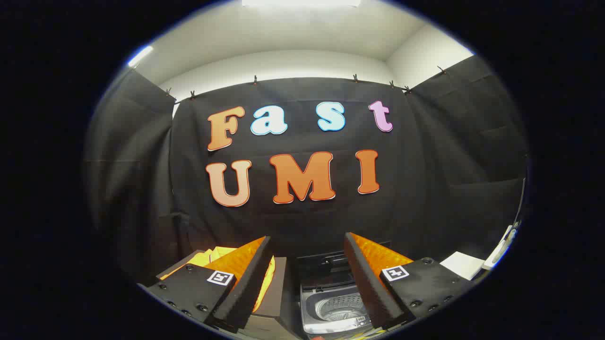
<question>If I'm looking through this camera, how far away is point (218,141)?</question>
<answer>87.2cm.</answer>
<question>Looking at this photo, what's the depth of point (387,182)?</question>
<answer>95.1cm.</answer>
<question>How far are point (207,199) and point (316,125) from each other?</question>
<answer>91.4cm.</answer>
